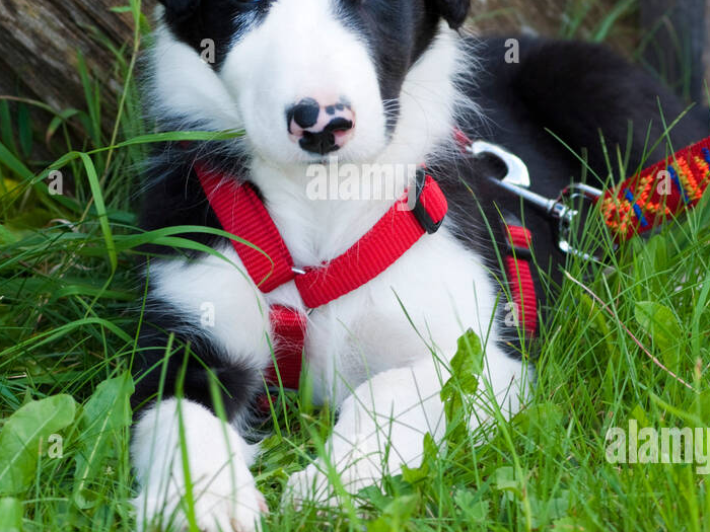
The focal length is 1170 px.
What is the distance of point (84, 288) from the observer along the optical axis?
8.03 ft

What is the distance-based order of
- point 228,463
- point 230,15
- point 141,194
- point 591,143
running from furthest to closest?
1. point 591,143
2. point 141,194
3. point 230,15
4. point 228,463

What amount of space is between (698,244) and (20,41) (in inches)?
69.0

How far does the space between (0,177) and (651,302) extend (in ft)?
5.55

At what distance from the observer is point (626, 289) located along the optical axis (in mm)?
2357

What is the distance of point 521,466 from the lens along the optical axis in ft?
6.29

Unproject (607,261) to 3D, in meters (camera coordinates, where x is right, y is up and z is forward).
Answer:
(0.59, 0.01, 2.73)

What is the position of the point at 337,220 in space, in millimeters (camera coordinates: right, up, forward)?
(-36, 94, 2393)

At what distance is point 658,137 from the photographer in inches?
123

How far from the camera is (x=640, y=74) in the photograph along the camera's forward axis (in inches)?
128

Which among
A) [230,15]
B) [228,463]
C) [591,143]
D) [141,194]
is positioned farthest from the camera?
[591,143]

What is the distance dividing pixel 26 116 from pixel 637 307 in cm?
170

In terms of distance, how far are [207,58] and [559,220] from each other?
972mm

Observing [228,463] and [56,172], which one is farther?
[56,172]

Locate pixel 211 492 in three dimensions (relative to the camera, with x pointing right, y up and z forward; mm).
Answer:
(-224, -355, 1837)

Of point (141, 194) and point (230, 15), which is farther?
point (141, 194)

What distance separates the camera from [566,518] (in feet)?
5.93

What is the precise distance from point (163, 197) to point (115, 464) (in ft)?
2.10

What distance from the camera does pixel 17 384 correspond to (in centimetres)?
231

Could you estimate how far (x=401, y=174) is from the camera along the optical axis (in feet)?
7.93

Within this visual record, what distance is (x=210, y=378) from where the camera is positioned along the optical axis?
81.9 inches

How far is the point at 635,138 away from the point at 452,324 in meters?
1.10

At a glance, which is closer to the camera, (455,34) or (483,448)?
(483,448)
